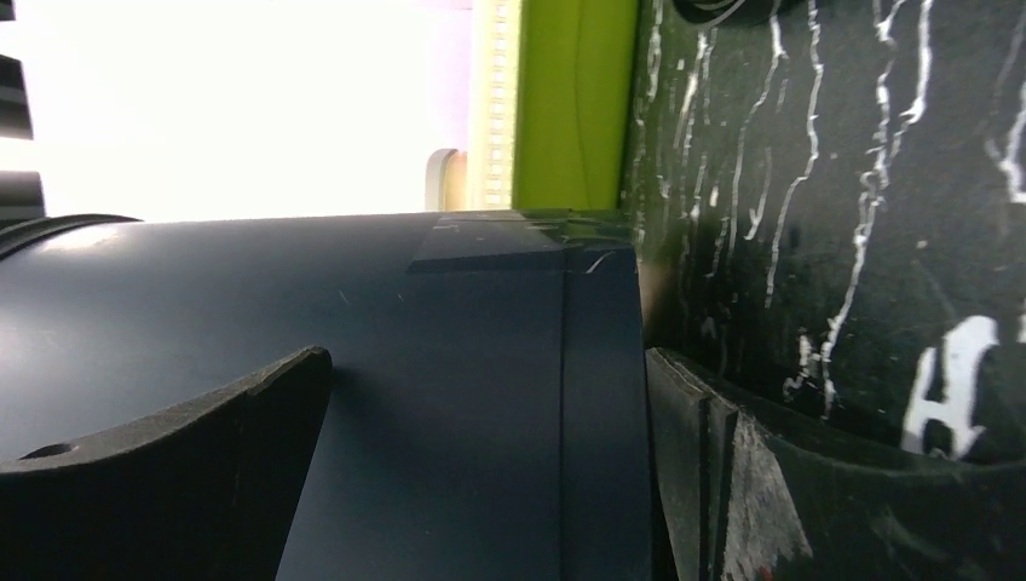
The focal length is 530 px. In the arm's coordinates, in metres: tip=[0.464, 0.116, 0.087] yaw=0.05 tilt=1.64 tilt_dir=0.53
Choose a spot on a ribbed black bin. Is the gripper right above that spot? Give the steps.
Ribbed black bin: at (190, 315)
Where the gripper would land: (484, 356)
Offset right in the image ≈ 0.006 m (measured in the arm's xy plane; from this camera angle, the point appears left of the landing spot)
Offset up in the image ≈ 0.003 m
Image right, in the arm's axes = (cos(yaw), sin(yaw)) = (cos(0.05), sin(0.05)) = (0.999, 0.050)
Image up, in the arm's axes = (-sin(yaw), cos(yaw)) = (-0.050, 0.999)
Move = offset right × image right + offset up × image up = 0.006 × (0.999, 0.050) + 0.003 × (-0.050, 0.999) = (0.006, 0.003) m
Goal = tip + move = (0.464, 0.116) + (0.006, 0.003) = (0.470, 0.119) m
Distance to move = √(0.006² + 0.003²) = 0.007 m
Lined up (within 0.02 m)? 0.007 < 0.02, so yes
